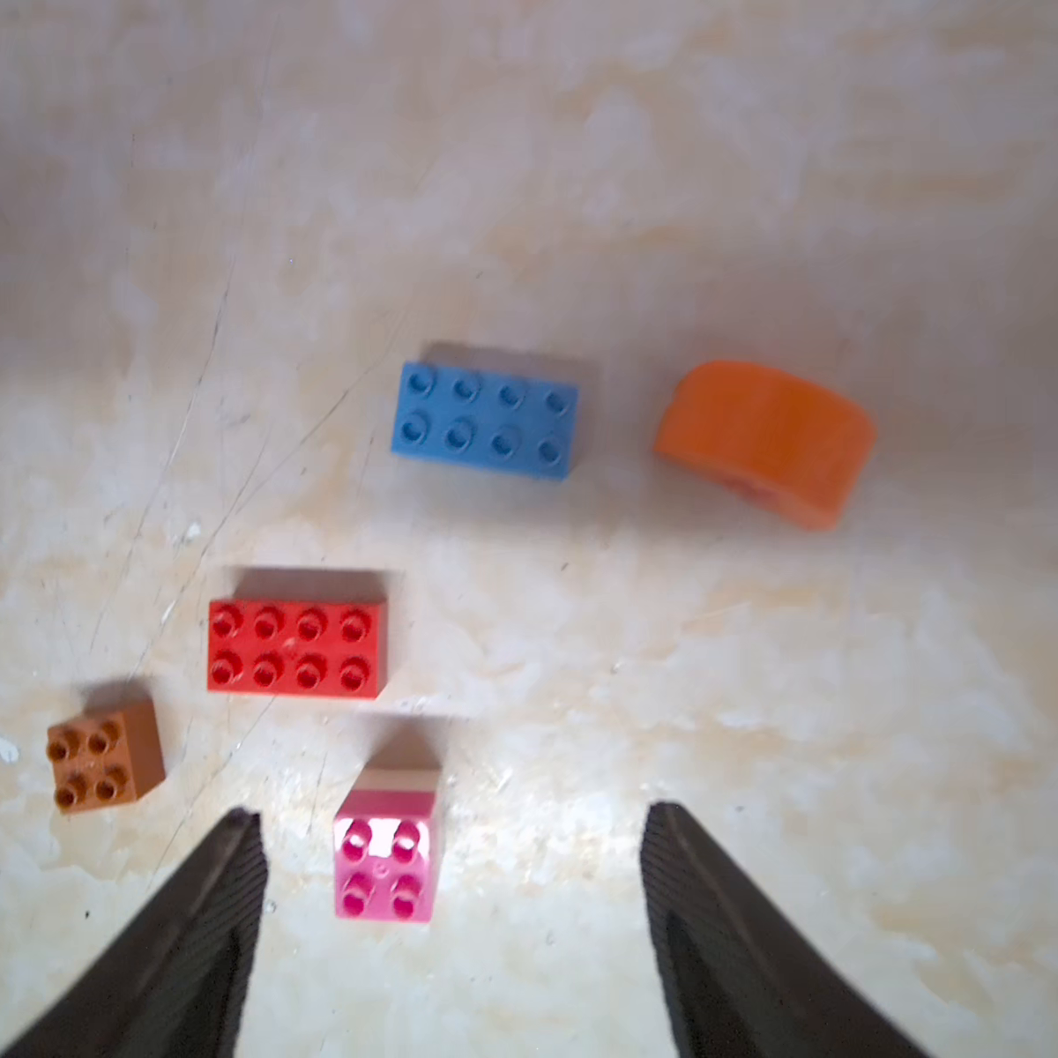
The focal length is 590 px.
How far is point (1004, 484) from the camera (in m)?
0.213
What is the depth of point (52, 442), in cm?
24.9
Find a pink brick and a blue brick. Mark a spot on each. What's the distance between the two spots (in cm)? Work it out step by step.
Pink brick: pixel (384, 821), depth ≈ 19.2 cm
Blue brick: pixel (484, 420), depth ≈ 21.2 cm
Difference across the image ≈ 12.8 cm
Depth difference = 21.2 - 19.2 = 2.0 cm
Straight-line distance = √(difference across the image² + depth difference²) = √(12.8² + 2.0²) = 13.0 cm
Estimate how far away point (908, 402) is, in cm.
21.7
